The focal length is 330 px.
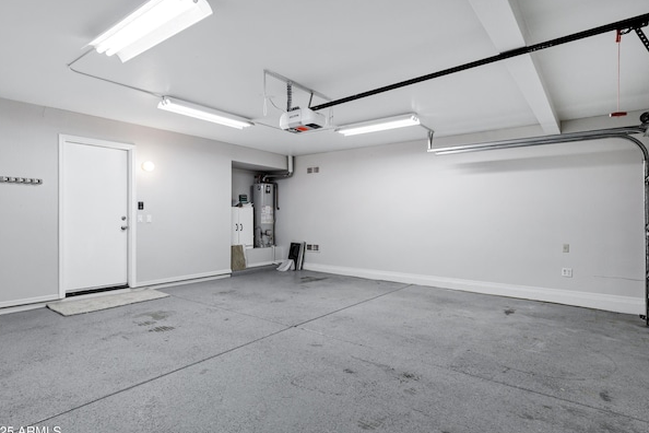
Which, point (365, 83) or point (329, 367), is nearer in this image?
point (329, 367)

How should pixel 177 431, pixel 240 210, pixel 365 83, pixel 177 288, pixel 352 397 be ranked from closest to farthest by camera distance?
pixel 177 431 < pixel 352 397 < pixel 365 83 < pixel 177 288 < pixel 240 210

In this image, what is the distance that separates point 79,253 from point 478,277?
20.3 ft

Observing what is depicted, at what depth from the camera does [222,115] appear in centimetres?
457

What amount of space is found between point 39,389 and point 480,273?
5.52 m

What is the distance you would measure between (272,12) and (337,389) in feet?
8.92

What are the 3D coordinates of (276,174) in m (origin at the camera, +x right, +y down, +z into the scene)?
(-1.16, -1.04, 8.27)

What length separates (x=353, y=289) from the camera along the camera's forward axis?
574cm

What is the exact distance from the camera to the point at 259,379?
2.50 meters

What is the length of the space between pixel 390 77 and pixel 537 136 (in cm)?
290

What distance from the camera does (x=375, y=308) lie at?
14.8ft

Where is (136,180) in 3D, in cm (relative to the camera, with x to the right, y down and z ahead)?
(-302, -57, 546)

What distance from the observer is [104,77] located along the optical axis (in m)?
3.57

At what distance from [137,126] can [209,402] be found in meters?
4.80

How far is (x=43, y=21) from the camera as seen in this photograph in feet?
8.41

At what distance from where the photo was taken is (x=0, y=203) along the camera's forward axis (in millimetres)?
4237

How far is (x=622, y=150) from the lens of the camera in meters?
4.35

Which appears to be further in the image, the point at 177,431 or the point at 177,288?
the point at 177,288

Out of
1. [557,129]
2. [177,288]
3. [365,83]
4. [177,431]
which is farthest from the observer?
[177,288]

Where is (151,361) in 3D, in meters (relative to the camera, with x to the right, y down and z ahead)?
(-1.46, 1.22, 2.85)

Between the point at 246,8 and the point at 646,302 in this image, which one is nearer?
the point at 246,8

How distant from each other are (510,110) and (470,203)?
65.7 inches

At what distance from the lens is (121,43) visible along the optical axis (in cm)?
266
